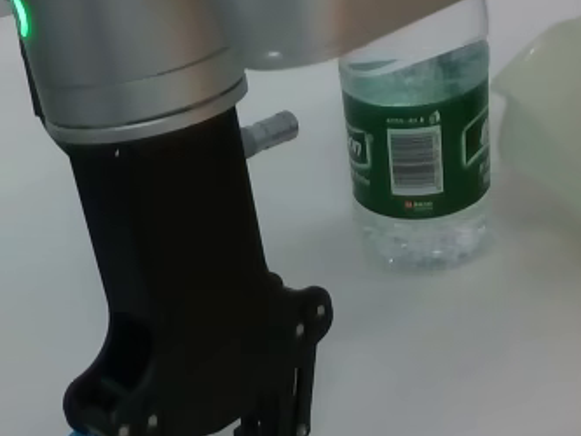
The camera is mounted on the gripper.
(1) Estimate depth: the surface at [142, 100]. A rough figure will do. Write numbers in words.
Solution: Twenty-seven centimetres.
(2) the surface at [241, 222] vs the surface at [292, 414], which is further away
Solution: The surface at [292, 414].
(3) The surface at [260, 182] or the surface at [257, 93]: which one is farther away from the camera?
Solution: The surface at [257, 93].
